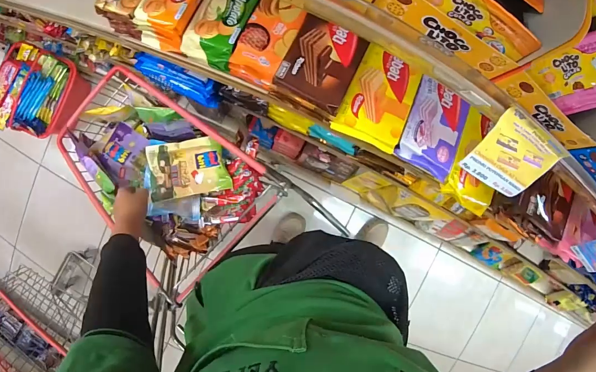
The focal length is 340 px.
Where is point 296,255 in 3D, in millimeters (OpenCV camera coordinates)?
(-1, 84, 407)

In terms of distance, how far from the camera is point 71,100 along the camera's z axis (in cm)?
93.5

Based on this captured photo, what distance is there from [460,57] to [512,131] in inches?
3.11

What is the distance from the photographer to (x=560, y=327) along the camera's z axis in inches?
51.11

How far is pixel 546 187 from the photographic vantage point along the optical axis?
34.6 centimetres

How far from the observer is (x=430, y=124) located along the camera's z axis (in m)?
0.42

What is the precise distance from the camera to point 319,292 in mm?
345

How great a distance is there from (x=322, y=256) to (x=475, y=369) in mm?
1357

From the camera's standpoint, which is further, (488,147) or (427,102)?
(427,102)

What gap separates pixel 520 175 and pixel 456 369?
52.61 inches

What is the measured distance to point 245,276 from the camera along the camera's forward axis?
404mm

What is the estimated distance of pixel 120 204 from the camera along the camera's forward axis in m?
0.47

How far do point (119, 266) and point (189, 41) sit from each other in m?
0.29

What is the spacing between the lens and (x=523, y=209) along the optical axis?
349 millimetres

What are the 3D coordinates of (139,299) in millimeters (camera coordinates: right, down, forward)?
(-184, 135, 352)

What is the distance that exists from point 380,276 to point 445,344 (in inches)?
43.89

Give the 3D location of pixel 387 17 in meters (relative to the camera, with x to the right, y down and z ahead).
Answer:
(0.067, -0.120, 0.216)

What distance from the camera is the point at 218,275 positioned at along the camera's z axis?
1.402ft

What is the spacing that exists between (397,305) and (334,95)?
0.26 metres
